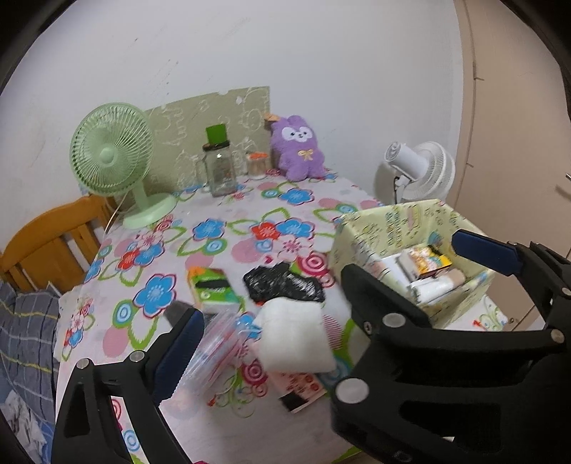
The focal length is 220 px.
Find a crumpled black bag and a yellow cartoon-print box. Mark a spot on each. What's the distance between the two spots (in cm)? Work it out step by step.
Crumpled black bag: at (286, 286), depth ≈ 26.9 cm
Yellow cartoon-print box: at (393, 221), depth ≈ 27.9 cm
Gap across the image ≈ 17.0 cm
Depth gap = 27.9 - 26.9 = 1.0 cm
Total distance = √(gap across the image² + depth gap²) = √(17.0² + 1.0²) = 17.0 cm
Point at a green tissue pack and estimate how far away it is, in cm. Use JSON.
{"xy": [211, 286], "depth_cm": 26.3}
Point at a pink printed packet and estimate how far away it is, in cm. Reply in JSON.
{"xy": [300, 389], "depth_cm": 18.5}
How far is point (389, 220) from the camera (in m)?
0.276
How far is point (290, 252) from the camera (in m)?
0.360
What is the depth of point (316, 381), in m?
0.192
